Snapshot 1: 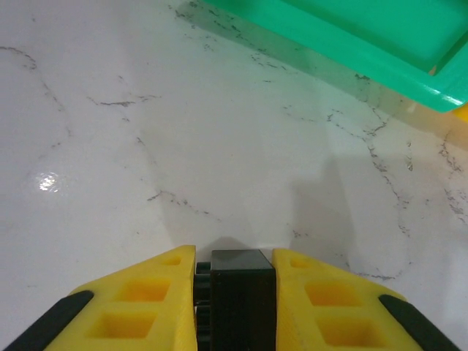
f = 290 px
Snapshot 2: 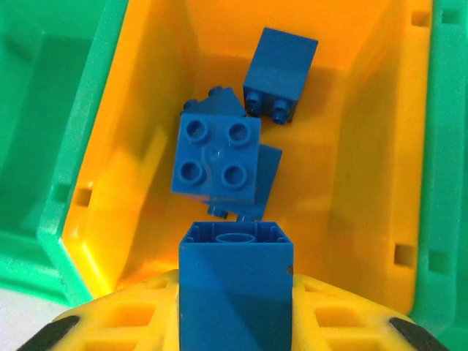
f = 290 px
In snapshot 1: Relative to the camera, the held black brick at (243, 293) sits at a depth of 7.7cm.
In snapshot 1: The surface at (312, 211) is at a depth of 11.9cm.
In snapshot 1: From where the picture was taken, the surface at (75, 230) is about 10.7cm away.
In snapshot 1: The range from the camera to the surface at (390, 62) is 9.1cm.
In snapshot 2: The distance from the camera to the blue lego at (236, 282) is 7.6cm.
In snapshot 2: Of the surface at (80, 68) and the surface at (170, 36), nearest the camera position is the surface at (170, 36).
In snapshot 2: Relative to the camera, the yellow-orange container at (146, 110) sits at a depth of 12.9cm.
